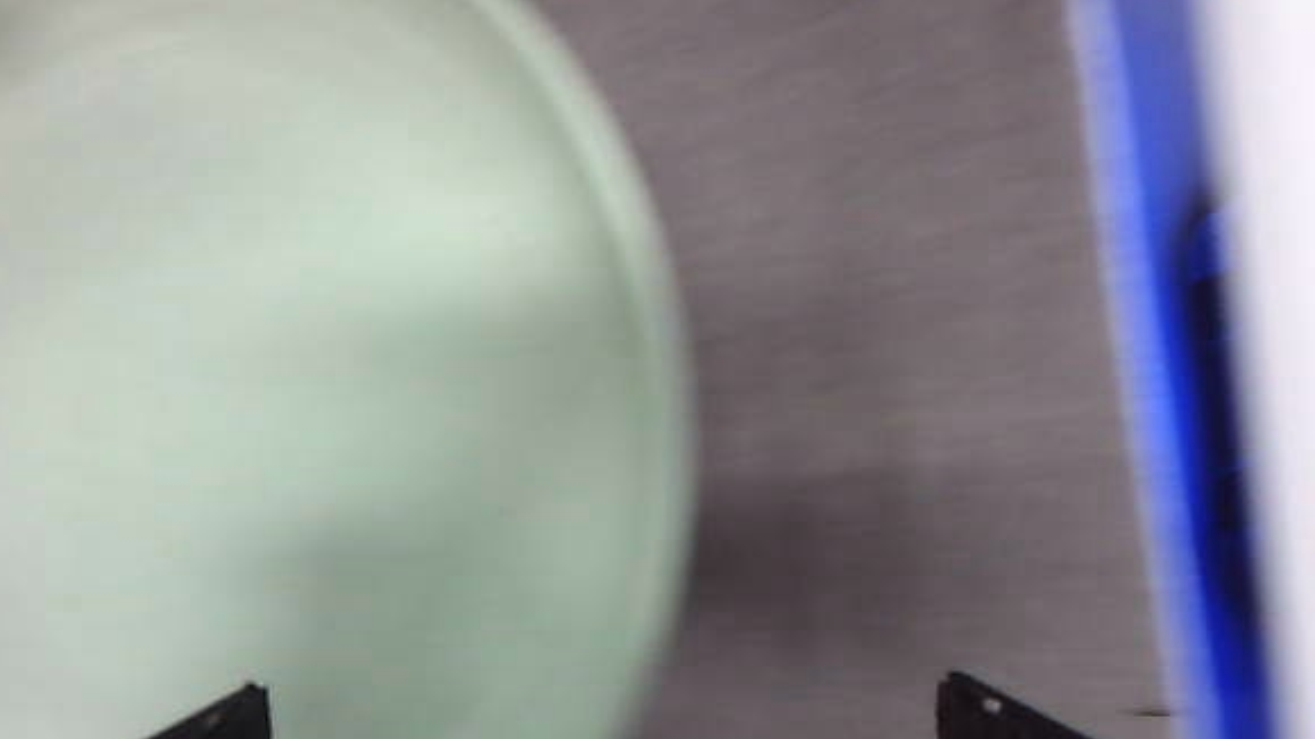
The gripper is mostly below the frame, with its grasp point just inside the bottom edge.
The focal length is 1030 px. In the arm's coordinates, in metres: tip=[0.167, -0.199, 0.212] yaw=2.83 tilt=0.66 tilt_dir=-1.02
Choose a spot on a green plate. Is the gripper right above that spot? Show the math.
Green plate: at (252, 461)
Where the gripper would land: (959, 624)
Gap right in the picture ≈ -0.102 m
Gap up in the picture ≈ 0.041 m
Picture right, in the arm's axes = (cos(yaw), sin(yaw)) = (cos(2.83), sin(2.83)) = (-0.952, 0.307)
Picture up, in the arm's axes = (-sin(yaw), cos(yaw)) = (-0.307, -0.952)
Move = gap right * picture right + gap up * picture up = -0.102 * (-0.952, 0.307) + 0.041 * (-0.307, -0.952) = (0.085, -0.070) m
Goal = tip + move = (0.167, -0.199) + (0.085, -0.070) = (0.252, -0.269) m
Distance to move = sqrt(0.085^2 + (-0.070)^2) = 0.110 m
Lined up (within 0.02 m)? 0.110 >= 0.02, so no
